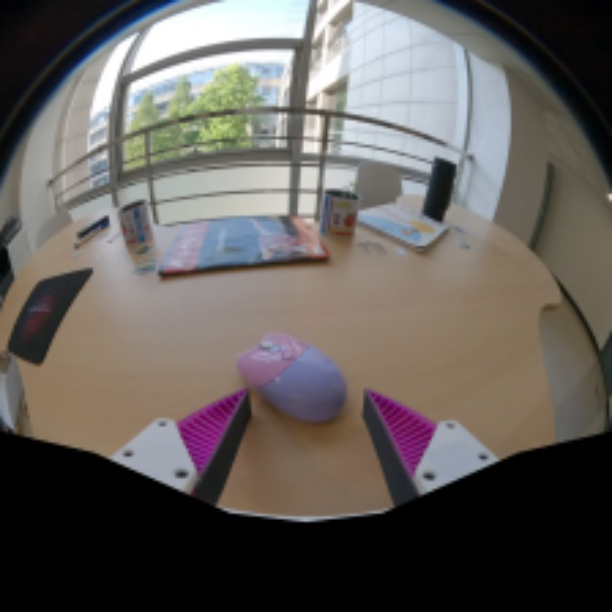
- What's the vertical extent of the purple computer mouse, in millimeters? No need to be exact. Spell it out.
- Thirty-seven millimetres.
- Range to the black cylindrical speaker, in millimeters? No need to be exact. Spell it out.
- Five hundred seventy-one millimetres.
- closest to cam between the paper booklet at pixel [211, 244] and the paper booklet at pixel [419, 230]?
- The paper booklet at pixel [211, 244].
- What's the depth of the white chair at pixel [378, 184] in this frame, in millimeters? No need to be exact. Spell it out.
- One thousand two hundred seventy-five millimetres.
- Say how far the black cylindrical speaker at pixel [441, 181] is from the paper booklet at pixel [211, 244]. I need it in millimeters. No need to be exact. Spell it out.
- Six hundred sixty-four millimetres.
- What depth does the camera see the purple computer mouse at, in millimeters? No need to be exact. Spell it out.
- One hundred eighty-one millimetres.
